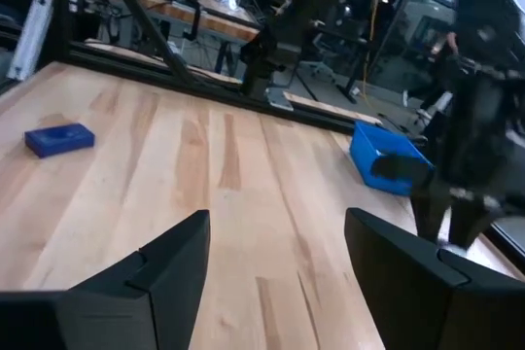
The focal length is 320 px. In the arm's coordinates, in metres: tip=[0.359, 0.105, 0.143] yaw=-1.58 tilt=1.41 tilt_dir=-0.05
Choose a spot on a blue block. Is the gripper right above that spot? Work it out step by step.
Blue block: pixel (60, 138)
Going straight down, the gripper lands: below the picture
Offset right in the picture ≈ -0.201 m
Offset up in the picture ≈ 0.231 m
Picture right, in the arm's axes = (cos(yaw), sin(yaw)) = (cos(-1.58), sin(-1.58)) = (-0.009, -1.000)
Picture up, in the arm's axes = (-sin(yaw), cos(yaw)) = (1.000, -0.009)
Move = offset right * picture right + offset up * picture up = -0.201 * (-0.009, -1.000) + 0.231 * (1.000, -0.009) = (0.233, 0.199) m
Target = tip + move = (0.359, 0.105) + (0.233, 0.199) = (0.592, 0.304) m
Length of the move = sqrt(0.233^2 + 0.199^2) = 0.306 m
Lined up (within 0.02 m)? 0.306 >= 0.02, so no
